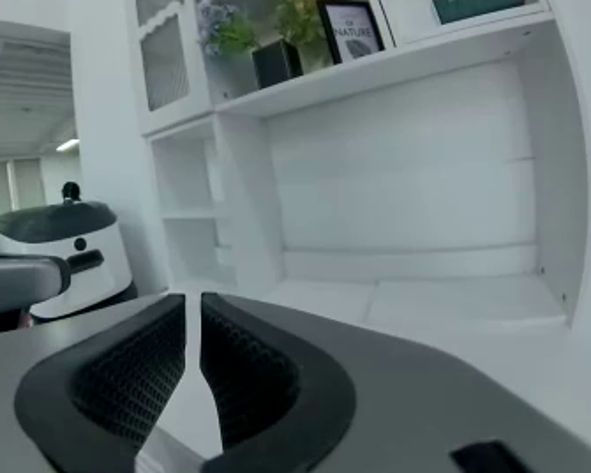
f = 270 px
<question>Camera-wise, point [39, 117] or point [7, 32], which is closer?
[A] point [39, 117]
[B] point [7, 32]</question>
<answer>B</answer>
<question>Camera-wise, point [39, 184] or point [311, 168], which is closer?
[A] point [311, 168]
[B] point [39, 184]</question>
<answer>A</answer>
<question>Camera-wise, point [376, 255] or point [18, 46], which is closer?
[A] point [376, 255]
[B] point [18, 46]</question>
<answer>A</answer>
<question>410 mm: is point [74, 272] farther than that from the camera?
[A] No
[B] Yes</question>
<answer>B</answer>
